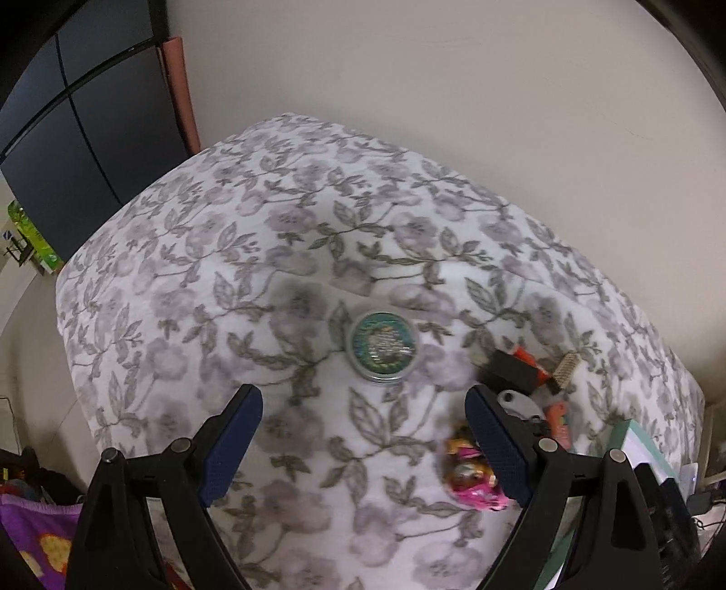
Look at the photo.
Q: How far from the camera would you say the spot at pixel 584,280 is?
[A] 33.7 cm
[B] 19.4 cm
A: A
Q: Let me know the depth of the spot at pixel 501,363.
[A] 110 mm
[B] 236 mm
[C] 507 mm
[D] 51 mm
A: B
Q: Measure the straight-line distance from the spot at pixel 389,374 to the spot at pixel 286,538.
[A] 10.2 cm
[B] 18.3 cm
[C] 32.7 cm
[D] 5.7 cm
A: B
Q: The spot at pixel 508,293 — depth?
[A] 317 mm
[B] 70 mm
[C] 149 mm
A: A
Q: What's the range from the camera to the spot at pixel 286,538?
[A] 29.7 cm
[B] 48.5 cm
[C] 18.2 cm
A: C
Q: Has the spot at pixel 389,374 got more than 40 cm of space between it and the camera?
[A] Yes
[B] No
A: B
